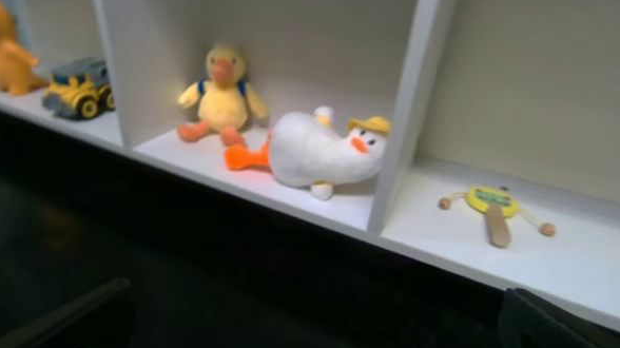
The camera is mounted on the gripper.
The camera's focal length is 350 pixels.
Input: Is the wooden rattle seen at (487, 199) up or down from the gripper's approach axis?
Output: down
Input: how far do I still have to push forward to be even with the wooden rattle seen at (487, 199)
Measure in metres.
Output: ~0.243 metres
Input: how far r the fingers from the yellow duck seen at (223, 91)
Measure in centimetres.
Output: ~39.7 centimetres
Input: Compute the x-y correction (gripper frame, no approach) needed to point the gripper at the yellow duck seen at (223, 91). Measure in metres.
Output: 0.108 metres left, then 0.036 metres down
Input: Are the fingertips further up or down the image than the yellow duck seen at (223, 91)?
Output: down
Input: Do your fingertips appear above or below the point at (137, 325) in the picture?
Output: above
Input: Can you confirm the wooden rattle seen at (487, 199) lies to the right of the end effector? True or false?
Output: true
